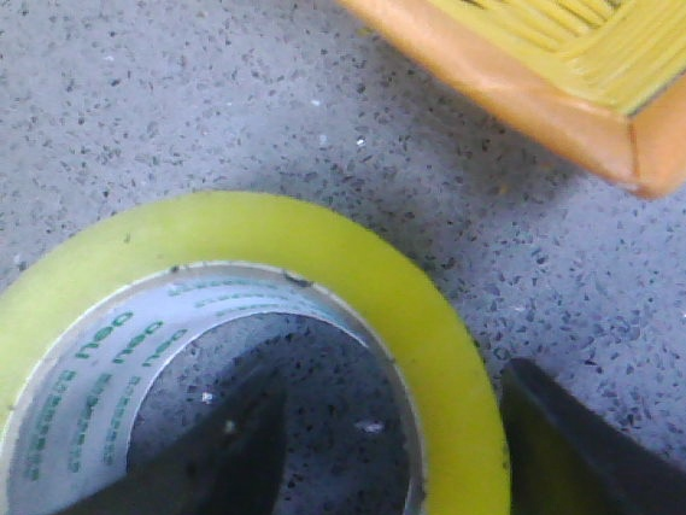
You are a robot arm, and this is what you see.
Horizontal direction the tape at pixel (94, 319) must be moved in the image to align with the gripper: right.
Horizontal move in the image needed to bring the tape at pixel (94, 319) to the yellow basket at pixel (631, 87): right.
